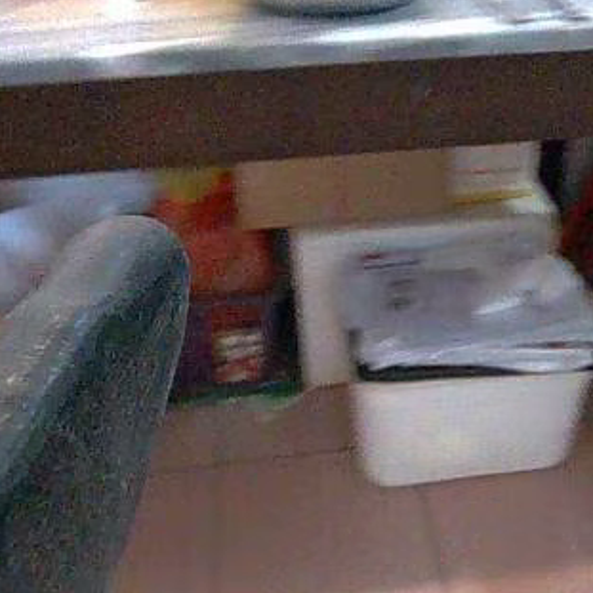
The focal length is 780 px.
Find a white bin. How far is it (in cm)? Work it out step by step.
Location: (468, 382)
Edge pixels: (355, 435), (576, 424)
Size in the image = √((576 − 355)² + (435 − 424)²) = 221 px
Actual size ≈ 29.9 cm
Depth = focal length × actual size / size in the image = 780 × 29.9 / 221 = 105.5 cm
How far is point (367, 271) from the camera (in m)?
1.065
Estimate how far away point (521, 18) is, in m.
0.535
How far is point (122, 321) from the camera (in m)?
0.078
